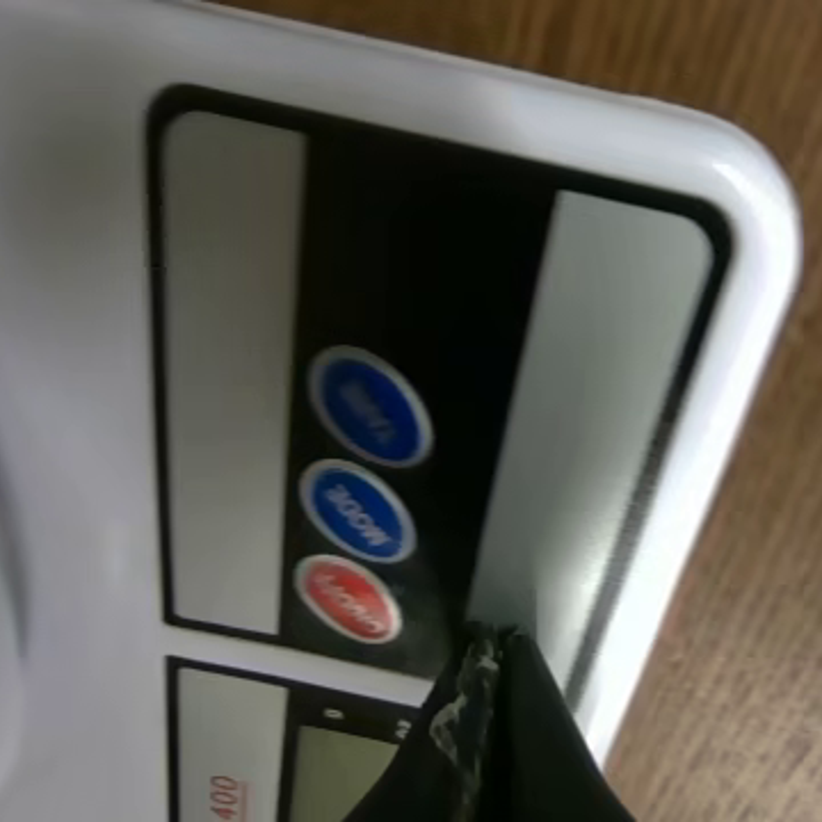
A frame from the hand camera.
**Question:** What translation, sideways and vertical only, points the jaws at the white scale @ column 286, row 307?
**Answer:** Left 0.022 m / up 0.049 m

**Question:** Can you tell how far the white scale is from the camera?
**Answer:** 0.076 m

